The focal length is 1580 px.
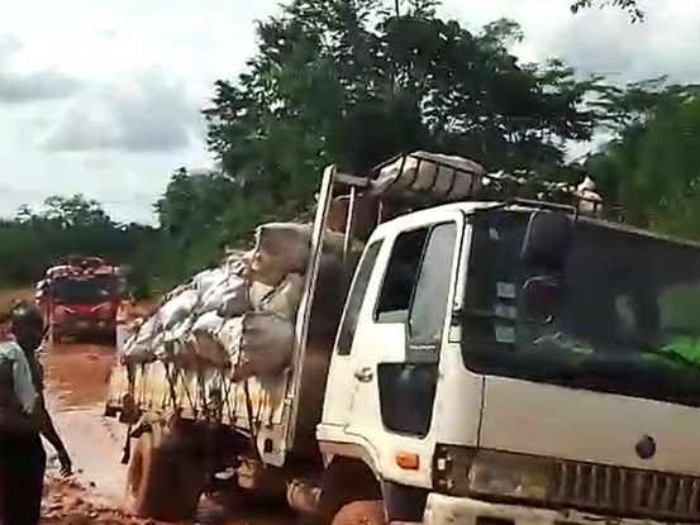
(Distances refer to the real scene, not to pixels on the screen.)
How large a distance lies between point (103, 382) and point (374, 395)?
61.3 feet

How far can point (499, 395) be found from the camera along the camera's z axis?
20.2ft

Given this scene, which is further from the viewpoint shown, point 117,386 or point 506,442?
point 117,386

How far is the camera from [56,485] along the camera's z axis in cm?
1352

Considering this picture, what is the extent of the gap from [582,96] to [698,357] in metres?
21.5

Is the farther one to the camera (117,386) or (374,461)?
(117,386)

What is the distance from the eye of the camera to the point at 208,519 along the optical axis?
37.4 feet

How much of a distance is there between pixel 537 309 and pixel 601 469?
69 cm

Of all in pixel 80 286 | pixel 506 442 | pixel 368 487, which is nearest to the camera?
pixel 506 442

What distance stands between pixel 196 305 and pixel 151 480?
1.50 m

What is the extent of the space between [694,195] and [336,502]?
12171mm

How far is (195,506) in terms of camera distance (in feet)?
36.1

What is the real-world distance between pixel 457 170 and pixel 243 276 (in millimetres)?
1629

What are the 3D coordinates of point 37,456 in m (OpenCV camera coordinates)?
(-1.63, 1.01, 8.23)

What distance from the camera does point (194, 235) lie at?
41230 mm

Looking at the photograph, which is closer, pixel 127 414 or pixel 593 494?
pixel 593 494

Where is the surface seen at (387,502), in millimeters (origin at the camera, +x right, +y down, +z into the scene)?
(160, 1012, 6654)

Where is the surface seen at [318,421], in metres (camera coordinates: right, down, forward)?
(-0.16, 0.82, 8.15)

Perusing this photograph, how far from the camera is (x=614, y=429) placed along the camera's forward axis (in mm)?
6264

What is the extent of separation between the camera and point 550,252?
607 cm

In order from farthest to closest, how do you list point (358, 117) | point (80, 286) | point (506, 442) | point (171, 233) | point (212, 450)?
point (171, 233), point (80, 286), point (358, 117), point (212, 450), point (506, 442)

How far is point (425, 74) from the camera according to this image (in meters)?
28.1

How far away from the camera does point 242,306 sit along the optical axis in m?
9.20
